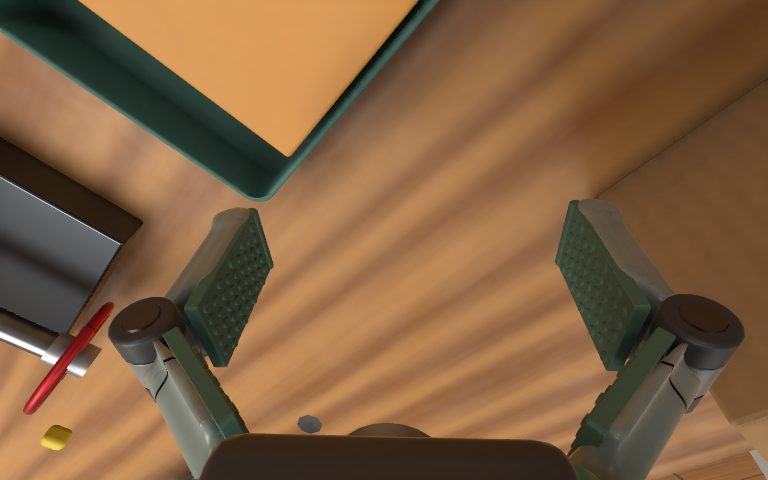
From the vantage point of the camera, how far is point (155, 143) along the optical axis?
224mm

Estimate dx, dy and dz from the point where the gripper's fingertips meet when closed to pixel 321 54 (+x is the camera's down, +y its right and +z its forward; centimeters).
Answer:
(-6.7, -3.2, 1.7)

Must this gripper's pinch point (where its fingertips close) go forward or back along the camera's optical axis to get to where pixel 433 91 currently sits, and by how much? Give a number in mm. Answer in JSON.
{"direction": "forward", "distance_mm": 62}

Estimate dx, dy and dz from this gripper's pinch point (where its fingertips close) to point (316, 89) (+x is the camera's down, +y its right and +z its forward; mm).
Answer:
(-56, -35, 25)

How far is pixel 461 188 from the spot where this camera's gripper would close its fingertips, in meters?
0.103

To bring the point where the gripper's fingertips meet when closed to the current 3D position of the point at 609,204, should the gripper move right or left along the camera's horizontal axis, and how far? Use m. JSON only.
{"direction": "right", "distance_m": 0.057}

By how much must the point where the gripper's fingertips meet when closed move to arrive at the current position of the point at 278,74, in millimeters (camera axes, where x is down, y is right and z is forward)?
(-61, -49, 22)

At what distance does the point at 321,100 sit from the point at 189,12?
0.054 m

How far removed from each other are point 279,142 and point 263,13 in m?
0.049

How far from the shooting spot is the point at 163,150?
22.6 cm

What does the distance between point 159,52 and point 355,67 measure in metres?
0.075

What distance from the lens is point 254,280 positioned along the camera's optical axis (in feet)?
0.429

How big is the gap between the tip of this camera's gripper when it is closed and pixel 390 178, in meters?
0.098

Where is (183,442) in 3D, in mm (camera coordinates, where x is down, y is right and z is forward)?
(40, -39, 81)

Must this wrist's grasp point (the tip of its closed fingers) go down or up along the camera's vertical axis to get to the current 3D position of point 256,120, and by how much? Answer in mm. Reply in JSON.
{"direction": "up", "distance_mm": 47}

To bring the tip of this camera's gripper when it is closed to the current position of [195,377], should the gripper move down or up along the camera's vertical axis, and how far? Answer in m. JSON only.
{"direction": "down", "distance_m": 0.030}

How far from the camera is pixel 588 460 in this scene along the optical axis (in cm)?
7.2

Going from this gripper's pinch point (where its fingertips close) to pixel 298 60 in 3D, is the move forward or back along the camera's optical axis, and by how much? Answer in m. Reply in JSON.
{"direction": "forward", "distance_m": 0.019}

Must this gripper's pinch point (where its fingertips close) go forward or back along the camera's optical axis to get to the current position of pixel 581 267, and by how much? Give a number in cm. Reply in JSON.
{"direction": "back", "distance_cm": 2.1}

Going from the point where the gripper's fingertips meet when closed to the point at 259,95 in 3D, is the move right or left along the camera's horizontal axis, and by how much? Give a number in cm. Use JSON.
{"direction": "left", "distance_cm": 5.8}
